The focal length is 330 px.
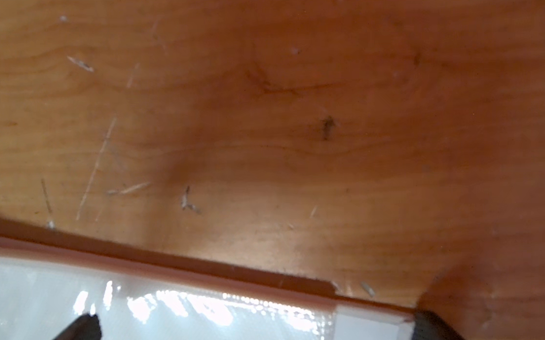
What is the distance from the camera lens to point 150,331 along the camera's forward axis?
11.7cm

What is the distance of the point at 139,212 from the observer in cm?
10.4

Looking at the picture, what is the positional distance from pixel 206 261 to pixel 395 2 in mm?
87

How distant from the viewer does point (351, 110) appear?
0.281ft

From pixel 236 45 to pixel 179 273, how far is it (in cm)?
7.0

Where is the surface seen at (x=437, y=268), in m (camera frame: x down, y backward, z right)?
(0.025, -0.095, 0.046)

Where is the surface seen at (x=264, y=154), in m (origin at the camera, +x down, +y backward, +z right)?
(-0.004, -0.093, -0.003)

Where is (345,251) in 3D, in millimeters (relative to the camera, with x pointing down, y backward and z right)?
(22, -98, 21)

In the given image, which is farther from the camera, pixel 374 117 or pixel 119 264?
pixel 119 264

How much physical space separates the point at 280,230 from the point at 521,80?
70mm

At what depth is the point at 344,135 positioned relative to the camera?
0.088 meters

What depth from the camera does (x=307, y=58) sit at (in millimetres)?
83

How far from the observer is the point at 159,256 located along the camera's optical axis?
0.108 meters

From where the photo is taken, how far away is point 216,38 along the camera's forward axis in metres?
0.085

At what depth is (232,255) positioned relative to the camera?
10.4 cm

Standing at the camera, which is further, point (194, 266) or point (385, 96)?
point (194, 266)

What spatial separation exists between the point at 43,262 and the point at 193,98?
0.081 m

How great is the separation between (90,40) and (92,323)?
0.247ft

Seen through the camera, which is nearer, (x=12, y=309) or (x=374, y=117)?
(x=374, y=117)

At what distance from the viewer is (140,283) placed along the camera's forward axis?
0.111m

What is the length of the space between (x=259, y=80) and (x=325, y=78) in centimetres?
1.7
